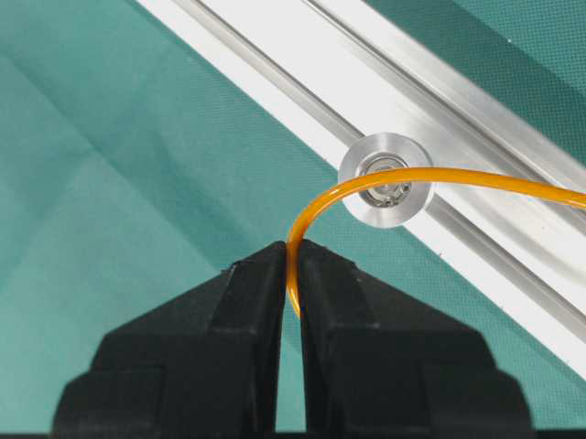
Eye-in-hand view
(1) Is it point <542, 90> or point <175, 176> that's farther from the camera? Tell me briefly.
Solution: point <175, 176>
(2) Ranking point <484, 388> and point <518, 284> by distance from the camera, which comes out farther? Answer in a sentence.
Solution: I'd go with point <518, 284>.
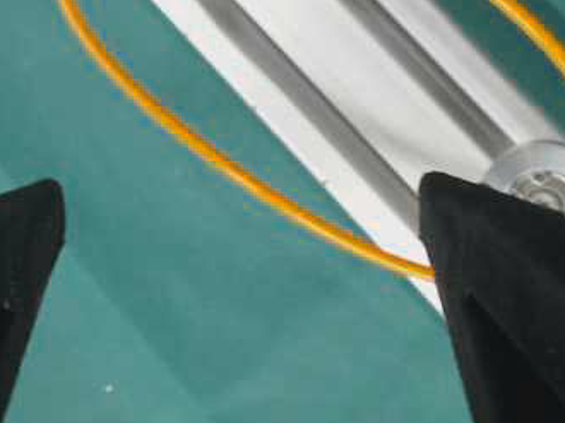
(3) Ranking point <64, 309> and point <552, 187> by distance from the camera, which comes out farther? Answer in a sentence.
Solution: I'd go with point <64, 309>.
